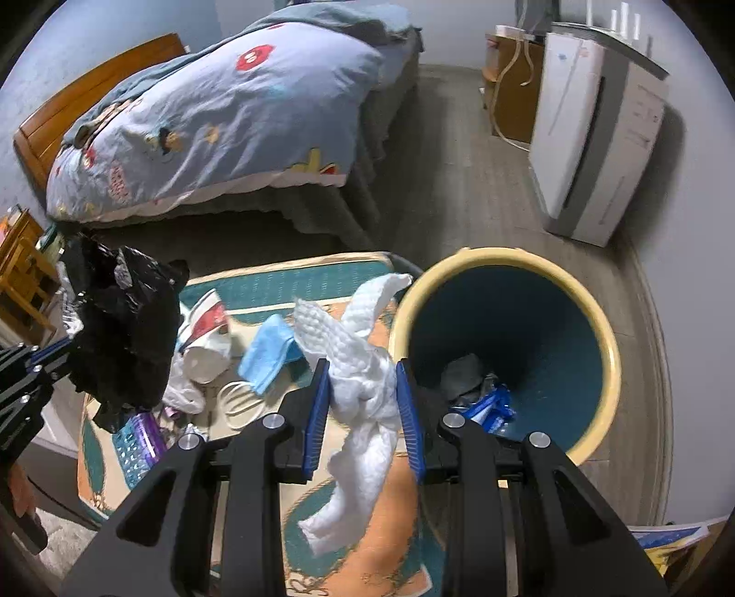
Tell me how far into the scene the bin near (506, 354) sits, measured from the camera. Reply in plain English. The z-distance from the camera to the bin near (506, 354) is 0.409 m.
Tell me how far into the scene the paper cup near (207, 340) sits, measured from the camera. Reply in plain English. The z-distance from the camera to the paper cup near (207, 340) is 0.252 m.
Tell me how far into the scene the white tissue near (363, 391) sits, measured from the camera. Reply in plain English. The z-distance from the camera to the white tissue near (363, 391) is 0.105 m.
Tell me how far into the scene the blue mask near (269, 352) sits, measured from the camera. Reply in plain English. The z-distance from the camera to the blue mask near (269, 352) is 0.271 m.
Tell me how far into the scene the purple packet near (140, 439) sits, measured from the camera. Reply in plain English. The z-distance from the camera to the purple packet near (140, 439) is 0.219 m.
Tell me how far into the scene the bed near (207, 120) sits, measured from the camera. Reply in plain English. The z-distance from the camera to the bed near (207, 120) is 0.389 m.
